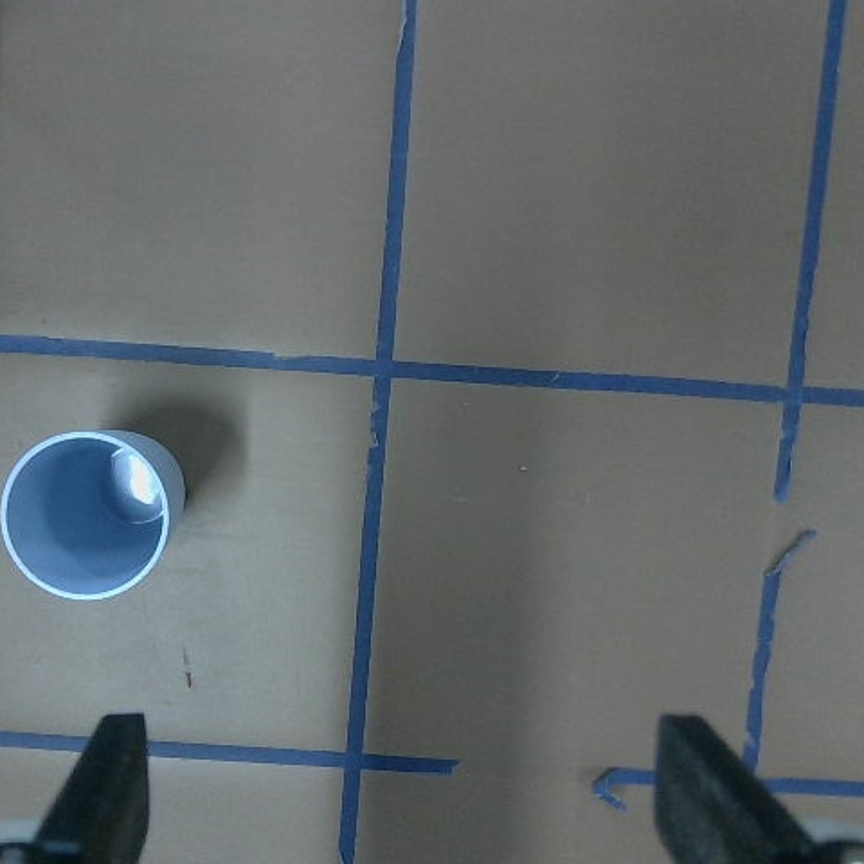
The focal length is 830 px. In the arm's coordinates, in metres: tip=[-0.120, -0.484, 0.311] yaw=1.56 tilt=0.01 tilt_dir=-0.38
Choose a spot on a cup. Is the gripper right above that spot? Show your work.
Cup: pixel (83, 512)
Spot straight below the gripper: (355, 469)
Gap right in the image ~ -0.149 m
Gap up in the image ~ -0.018 m
Image right, in the arm's axes = (cos(yaw), sin(yaw)) = (cos(1.56), sin(1.56)) = (0.011, 1.000)
Image up, in the arm's axes = (-sin(yaw), cos(yaw)) = (-1.000, 0.011)
Move = gap right * image right + gap up * image up = -0.149 * (0.011, 1.000) + (-0.018) * (-1.000, 0.011) = (0.016, -0.149) m
Target = tip + move = (-0.120, -0.484) + (0.016, -0.149) = (-0.104, -0.633) m
Length of the move = sqrt(0.016**2 + (-0.149)**2) = 0.150 m
Lined up (within 0.02 m)? 0.150 >= 0.02, so no
